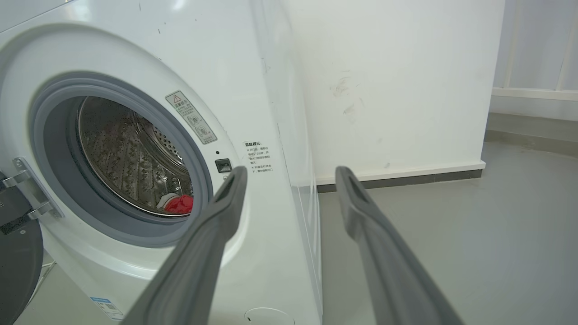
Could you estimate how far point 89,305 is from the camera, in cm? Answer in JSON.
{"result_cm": 71.6}
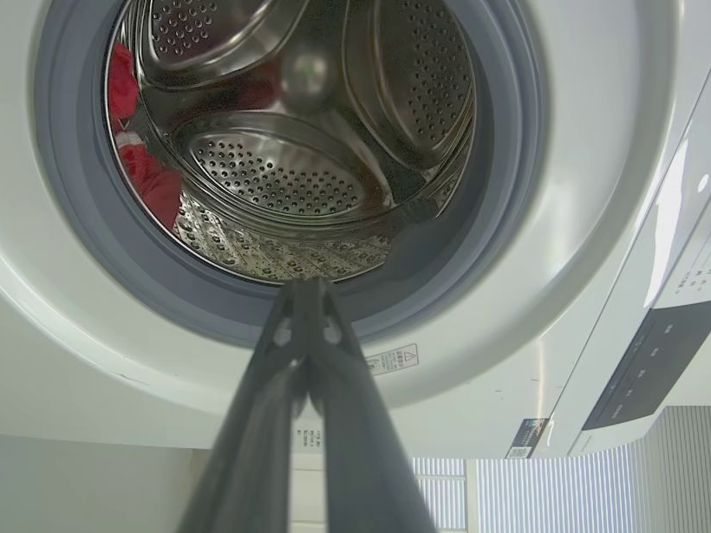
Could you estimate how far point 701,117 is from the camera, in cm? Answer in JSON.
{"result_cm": 27.3}
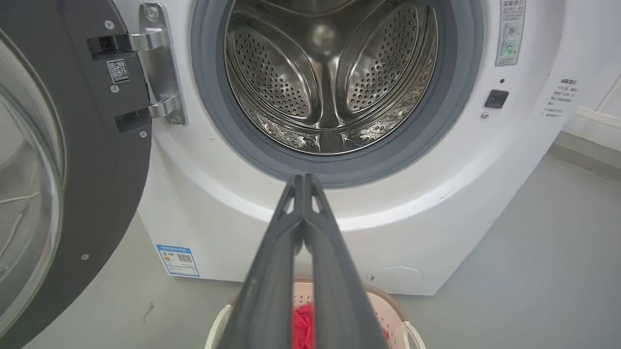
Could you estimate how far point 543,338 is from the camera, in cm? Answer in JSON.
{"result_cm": 52.6}
